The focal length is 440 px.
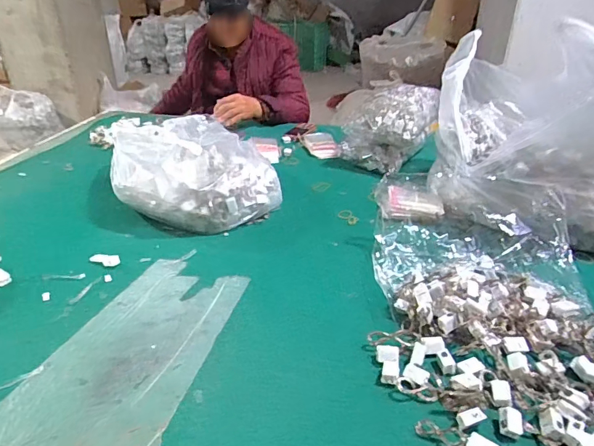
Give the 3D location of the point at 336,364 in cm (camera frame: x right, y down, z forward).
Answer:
(5.1, 18.3, 56.3)

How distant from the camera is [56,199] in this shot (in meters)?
0.951

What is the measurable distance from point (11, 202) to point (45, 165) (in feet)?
0.796

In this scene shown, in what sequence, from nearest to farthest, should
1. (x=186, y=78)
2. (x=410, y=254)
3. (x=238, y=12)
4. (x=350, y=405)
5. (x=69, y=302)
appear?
(x=350, y=405) < (x=69, y=302) < (x=410, y=254) < (x=238, y=12) < (x=186, y=78)

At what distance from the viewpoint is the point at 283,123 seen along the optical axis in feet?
4.777

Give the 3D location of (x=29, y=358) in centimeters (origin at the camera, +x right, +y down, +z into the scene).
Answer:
(-34.4, 17.5, 56.3)

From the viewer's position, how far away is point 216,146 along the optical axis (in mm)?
882

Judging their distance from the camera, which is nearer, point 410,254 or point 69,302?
point 69,302

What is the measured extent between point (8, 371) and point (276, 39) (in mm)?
1387

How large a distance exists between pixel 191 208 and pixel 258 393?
0.402 metres

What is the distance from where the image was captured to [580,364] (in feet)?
1.720

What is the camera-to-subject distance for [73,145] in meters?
1.298

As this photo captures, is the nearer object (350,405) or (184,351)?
(350,405)

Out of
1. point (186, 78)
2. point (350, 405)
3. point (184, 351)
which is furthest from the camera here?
point (186, 78)

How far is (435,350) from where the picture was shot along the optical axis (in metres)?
0.558

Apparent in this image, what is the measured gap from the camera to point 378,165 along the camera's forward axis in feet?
3.563

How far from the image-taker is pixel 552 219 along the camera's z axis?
0.711 m

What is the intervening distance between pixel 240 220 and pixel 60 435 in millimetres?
467

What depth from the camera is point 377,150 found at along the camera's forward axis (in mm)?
1078

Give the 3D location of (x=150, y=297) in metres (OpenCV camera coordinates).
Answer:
(-0.222, 0.113, 0.665)

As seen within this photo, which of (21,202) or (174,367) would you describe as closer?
(174,367)

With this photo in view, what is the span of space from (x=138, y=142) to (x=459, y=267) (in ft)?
2.028

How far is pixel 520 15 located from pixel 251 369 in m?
2.134
